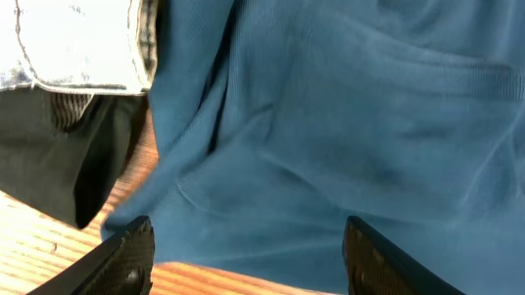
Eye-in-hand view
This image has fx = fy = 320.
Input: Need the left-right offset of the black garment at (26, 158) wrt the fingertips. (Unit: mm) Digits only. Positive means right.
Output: -100
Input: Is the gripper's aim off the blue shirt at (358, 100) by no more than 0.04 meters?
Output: nope
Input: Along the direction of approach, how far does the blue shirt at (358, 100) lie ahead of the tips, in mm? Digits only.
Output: 113
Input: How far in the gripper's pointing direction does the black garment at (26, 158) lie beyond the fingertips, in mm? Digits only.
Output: 49
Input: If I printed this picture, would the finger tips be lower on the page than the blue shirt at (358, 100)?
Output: yep
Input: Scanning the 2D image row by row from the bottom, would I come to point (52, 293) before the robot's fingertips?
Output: yep
